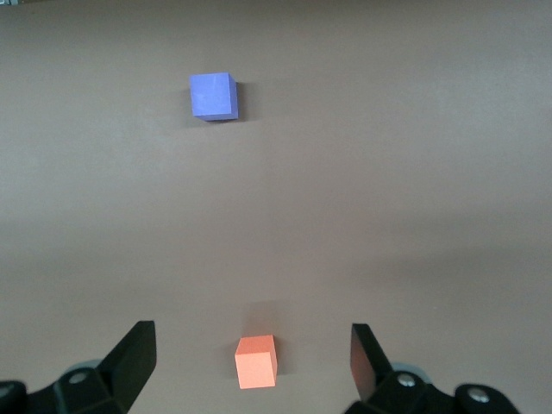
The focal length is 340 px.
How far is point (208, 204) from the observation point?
1.905 ft

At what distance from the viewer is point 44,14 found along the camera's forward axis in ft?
1.798

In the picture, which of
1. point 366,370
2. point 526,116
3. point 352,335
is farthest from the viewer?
point 526,116

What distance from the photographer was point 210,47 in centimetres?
54.2

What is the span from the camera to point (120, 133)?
22.45 inches

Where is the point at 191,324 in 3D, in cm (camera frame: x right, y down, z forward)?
(-16.0, 21.6, 61.6)

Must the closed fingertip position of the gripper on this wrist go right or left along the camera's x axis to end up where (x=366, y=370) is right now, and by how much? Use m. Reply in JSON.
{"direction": "right", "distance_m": 0.043}

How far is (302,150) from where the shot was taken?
0.559 m

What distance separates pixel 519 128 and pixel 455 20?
0.200 m

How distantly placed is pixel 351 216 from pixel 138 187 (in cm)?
37.3

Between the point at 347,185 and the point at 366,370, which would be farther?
the point at 347,185

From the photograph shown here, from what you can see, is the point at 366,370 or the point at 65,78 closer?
the point at 366,370

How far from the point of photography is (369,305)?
59.2cm

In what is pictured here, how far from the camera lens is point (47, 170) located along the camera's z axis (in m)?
0.587

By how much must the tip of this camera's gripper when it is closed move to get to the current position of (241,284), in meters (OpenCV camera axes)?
(-0.056, 0.076, 0.435)

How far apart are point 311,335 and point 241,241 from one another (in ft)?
0.707

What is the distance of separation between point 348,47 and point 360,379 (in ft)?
1.718

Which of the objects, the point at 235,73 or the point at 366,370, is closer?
the point at 366,370

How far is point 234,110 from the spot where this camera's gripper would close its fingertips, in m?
0.423

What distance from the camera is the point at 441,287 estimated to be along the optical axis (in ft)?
1.904

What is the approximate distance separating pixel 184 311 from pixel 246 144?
0.325 meters

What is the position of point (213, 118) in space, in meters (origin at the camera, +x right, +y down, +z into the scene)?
(-0.104, -0.145, 0.538)

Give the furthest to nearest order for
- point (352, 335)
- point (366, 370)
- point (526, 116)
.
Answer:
point (526, 116) → point (352, 335) → point (366, 370)

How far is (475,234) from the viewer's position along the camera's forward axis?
563mm

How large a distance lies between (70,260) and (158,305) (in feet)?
0.599

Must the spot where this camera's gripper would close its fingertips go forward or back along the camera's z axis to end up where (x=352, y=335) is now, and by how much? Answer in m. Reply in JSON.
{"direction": "back", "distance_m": 0.018}

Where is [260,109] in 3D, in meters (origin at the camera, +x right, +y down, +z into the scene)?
(-0.030, -0.164, 0.552)
